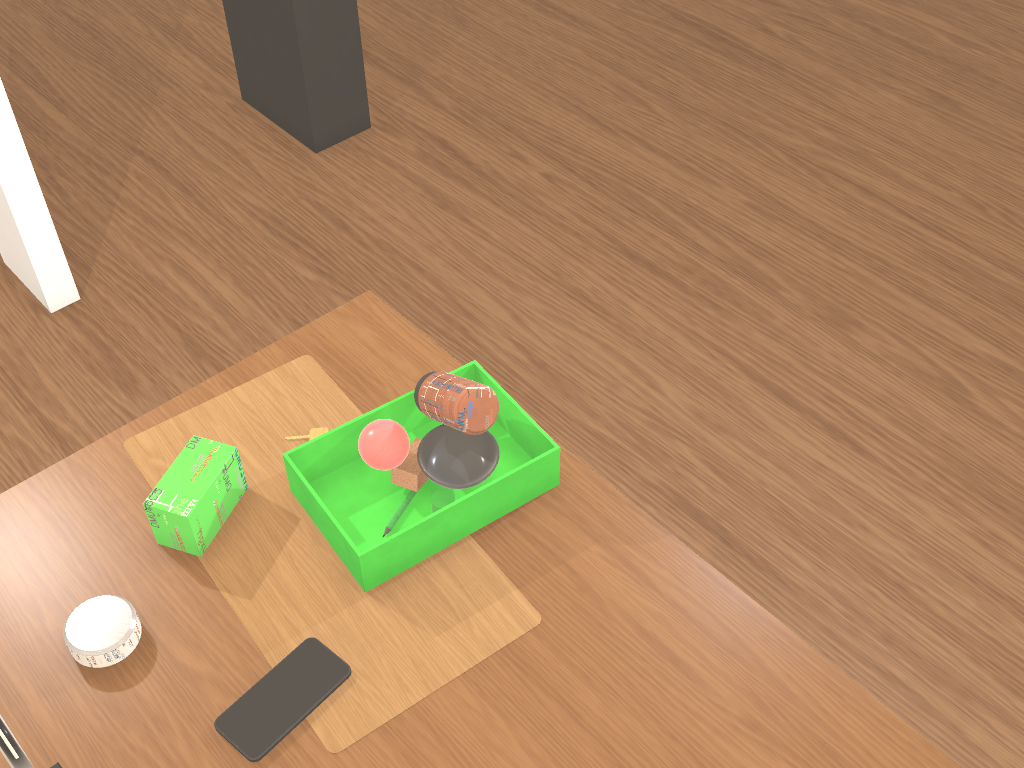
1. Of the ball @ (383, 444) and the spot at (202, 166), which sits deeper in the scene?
The spot at (202, 166)
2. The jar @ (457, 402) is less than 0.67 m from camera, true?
No
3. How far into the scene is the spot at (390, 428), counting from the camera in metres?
Around 1.52 m
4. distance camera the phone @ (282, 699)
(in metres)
Around 1.36 m
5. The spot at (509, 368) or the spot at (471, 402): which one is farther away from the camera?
The spot at (509, 368)
